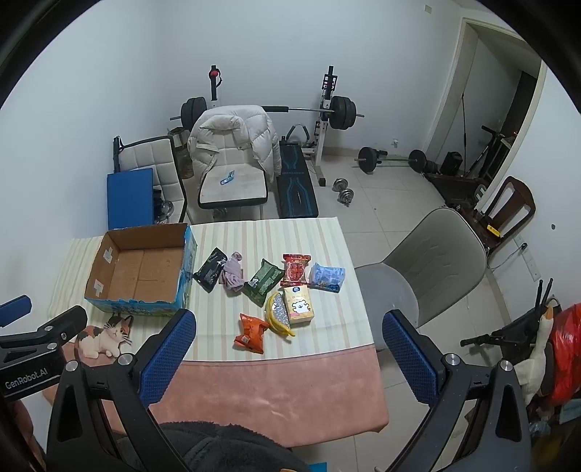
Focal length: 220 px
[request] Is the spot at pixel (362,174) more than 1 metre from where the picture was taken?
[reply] yes
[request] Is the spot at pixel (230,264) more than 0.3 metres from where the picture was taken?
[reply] yes
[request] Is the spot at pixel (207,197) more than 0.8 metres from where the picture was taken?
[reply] yes
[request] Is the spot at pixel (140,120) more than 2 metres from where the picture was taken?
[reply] no
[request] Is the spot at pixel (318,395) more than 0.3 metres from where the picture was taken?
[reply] yes
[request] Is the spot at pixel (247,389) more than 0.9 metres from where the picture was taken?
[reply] no
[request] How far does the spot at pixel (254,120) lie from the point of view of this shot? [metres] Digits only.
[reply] 1.276
